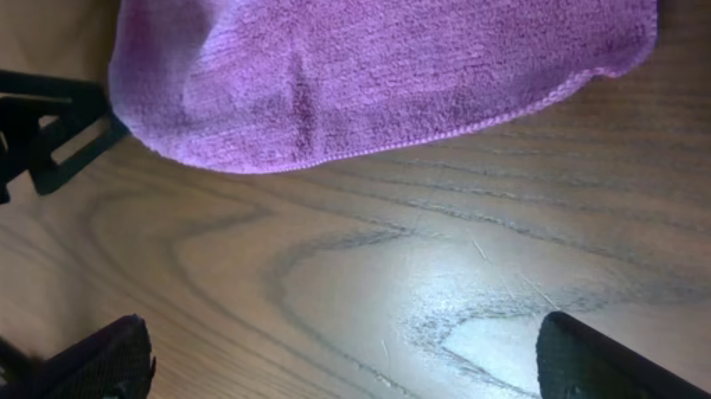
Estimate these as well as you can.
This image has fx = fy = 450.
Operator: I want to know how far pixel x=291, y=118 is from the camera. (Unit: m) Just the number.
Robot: 0.216
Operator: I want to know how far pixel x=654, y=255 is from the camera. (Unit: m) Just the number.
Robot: 0.155
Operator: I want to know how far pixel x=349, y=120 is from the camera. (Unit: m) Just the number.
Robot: 0.204
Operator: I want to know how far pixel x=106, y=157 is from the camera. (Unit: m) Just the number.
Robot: 0.329
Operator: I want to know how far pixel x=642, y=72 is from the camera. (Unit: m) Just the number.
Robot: 0.150
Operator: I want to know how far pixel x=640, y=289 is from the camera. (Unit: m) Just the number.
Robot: 0.159
